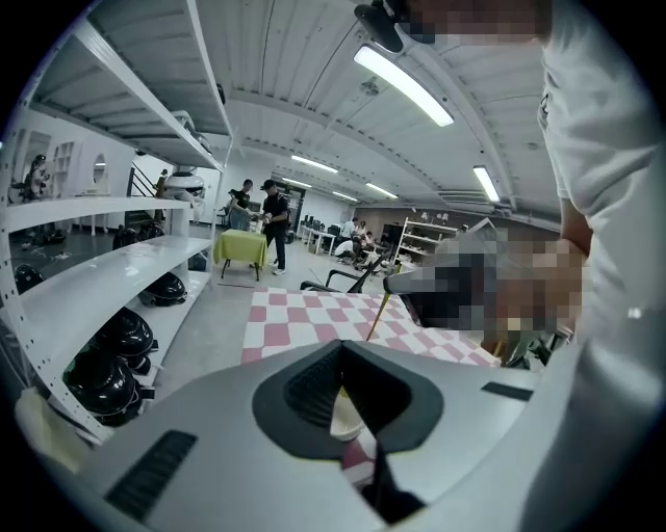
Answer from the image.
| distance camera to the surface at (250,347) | 30.5 centimetres |
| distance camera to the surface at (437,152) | 216.3 centimetres |
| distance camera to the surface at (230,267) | 246.2 centimetres |
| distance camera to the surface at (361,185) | 465.0 centimetres |
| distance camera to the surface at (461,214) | 347.5 centimetres |
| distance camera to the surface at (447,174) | 272.7 centimetres |
